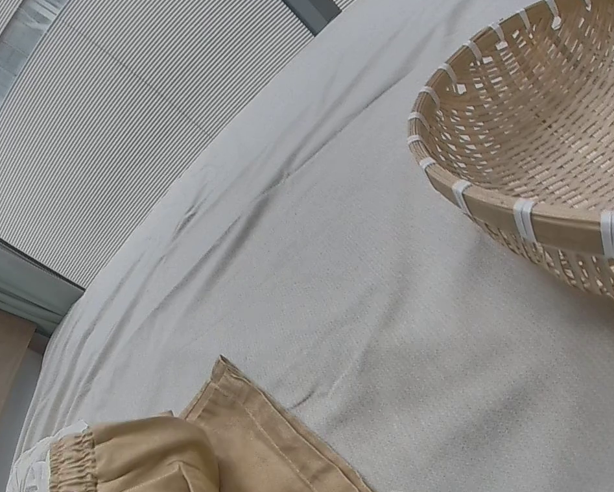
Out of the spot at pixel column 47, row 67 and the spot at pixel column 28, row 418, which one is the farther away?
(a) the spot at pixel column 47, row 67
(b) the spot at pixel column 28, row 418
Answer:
a
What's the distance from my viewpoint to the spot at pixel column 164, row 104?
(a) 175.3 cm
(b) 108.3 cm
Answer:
b
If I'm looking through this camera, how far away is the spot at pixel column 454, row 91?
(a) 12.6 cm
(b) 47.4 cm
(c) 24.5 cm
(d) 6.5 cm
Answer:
c
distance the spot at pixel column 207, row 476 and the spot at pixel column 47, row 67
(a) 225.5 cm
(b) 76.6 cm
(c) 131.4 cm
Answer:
c
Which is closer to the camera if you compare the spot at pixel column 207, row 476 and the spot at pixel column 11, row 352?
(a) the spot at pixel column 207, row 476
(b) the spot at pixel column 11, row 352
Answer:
a
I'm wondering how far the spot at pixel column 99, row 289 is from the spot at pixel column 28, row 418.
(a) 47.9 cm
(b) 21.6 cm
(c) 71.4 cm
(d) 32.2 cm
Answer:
a
